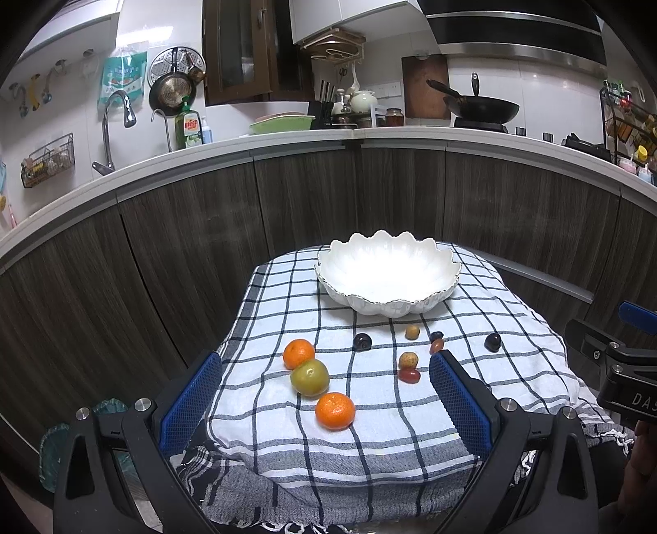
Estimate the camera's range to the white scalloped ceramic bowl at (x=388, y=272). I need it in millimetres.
551 mm
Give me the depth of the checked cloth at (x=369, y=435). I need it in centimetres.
24 cm
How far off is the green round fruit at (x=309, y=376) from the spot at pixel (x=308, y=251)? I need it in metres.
0.46 m
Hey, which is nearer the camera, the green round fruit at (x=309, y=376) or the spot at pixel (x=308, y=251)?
the green round fruit at (x=309, y=376)
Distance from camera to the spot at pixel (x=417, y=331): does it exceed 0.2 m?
yes
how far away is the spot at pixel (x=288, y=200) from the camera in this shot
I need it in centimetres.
79 cm
